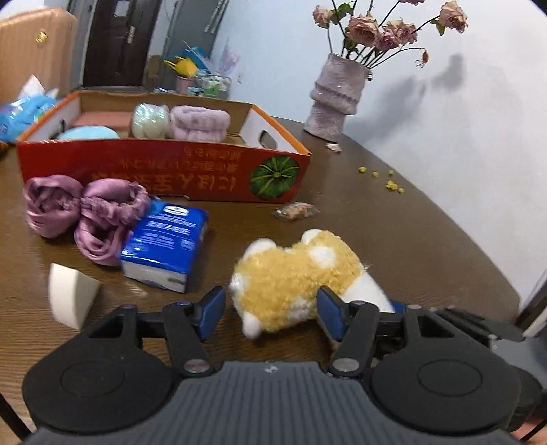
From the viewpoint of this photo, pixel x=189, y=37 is eighty-four inches away.
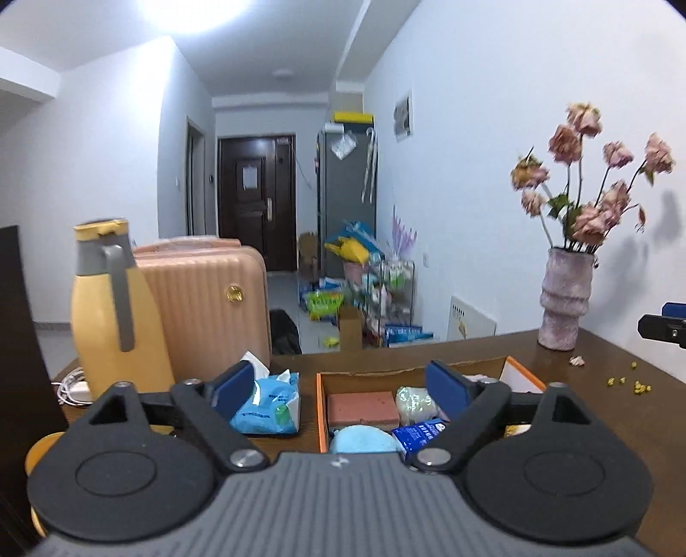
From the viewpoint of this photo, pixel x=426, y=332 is seventy-nine inches away.
